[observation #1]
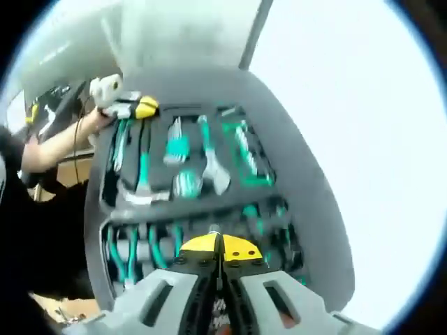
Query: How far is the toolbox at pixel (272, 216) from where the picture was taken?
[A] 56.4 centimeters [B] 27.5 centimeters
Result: B
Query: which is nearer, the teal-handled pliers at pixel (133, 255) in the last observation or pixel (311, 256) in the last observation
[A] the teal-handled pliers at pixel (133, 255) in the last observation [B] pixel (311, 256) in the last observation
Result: A
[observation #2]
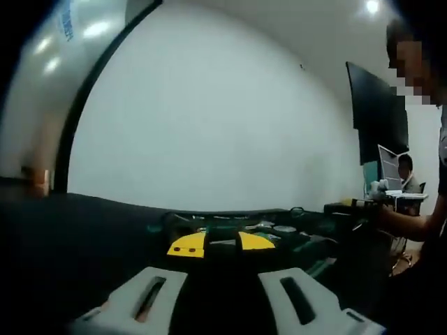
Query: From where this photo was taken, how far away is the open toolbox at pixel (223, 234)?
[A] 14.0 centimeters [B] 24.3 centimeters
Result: B
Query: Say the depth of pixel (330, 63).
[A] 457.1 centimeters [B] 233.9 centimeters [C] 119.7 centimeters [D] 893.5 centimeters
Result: C
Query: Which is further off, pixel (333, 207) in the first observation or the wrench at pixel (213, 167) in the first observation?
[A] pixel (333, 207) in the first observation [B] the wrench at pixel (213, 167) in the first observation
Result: A
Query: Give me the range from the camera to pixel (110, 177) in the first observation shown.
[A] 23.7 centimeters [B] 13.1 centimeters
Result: A
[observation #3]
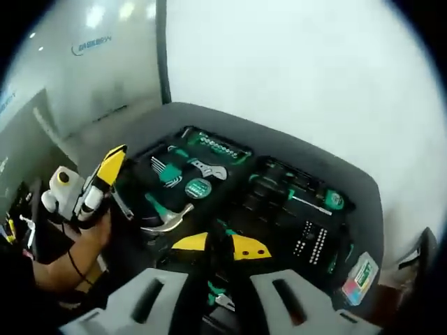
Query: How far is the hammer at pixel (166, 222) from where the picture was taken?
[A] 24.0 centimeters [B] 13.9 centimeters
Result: A
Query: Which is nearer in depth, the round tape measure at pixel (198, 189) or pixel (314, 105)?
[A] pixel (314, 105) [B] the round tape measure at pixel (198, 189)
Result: B
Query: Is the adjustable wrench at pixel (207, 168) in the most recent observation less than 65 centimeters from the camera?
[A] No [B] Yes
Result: B
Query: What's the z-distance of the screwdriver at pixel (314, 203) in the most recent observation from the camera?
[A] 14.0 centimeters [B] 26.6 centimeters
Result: B
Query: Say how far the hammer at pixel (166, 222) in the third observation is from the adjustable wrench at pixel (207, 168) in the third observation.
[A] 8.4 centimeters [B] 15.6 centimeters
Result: B
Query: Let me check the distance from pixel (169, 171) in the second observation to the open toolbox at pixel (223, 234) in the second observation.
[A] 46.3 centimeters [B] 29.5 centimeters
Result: A
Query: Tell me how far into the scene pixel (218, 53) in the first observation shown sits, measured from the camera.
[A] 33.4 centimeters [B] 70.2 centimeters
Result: B
